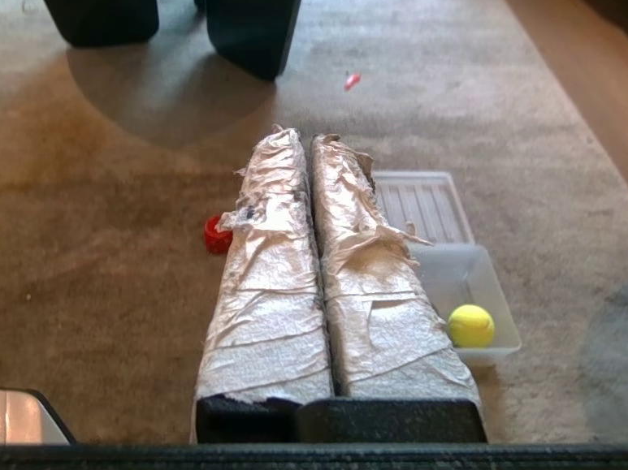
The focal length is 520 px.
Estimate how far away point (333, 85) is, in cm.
126.6
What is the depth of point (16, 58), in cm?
131.1
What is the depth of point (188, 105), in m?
1.202
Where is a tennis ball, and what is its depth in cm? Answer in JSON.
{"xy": [473, 329], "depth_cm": 78.1}
